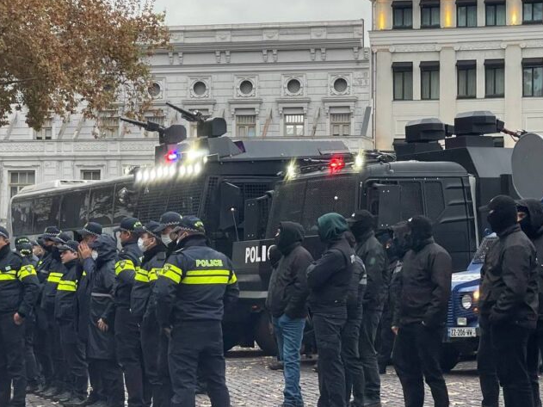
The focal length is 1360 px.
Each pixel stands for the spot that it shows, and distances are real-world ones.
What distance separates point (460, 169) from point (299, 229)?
5985 mm

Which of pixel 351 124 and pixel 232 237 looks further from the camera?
pixel 351 124

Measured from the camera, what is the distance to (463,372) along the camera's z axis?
17859 millimetres

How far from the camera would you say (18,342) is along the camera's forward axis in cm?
1388

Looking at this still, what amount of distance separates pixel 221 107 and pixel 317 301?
186ft

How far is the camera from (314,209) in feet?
60.6

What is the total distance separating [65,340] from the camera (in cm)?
1477

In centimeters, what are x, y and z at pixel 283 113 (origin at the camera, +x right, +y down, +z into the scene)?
(61, -454, 6806)

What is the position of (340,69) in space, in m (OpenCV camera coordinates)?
(3.43, -6.70, 67.61)

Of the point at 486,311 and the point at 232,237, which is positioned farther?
the point at 232,237

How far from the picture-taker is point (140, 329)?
12.6m

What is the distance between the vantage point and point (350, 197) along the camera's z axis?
17.8 metres

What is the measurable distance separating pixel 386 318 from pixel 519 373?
6229 millimetres

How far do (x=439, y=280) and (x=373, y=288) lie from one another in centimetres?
220

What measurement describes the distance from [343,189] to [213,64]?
51209 mm

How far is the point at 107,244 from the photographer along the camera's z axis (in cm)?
1376

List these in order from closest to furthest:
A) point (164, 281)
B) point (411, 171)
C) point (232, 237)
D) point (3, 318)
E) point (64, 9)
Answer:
point (164, 281), point (3, 318), point (411, 171), point (232, 237), point (64, 9)

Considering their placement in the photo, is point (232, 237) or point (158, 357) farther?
point (232, 237)

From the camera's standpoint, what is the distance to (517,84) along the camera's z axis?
69.1 m

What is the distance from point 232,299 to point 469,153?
8354 millimetres

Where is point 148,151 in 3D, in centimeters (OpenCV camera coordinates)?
(-609, -260, 6716)

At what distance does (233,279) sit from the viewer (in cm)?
1159

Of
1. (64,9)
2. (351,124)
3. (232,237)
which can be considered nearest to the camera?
(232,237)
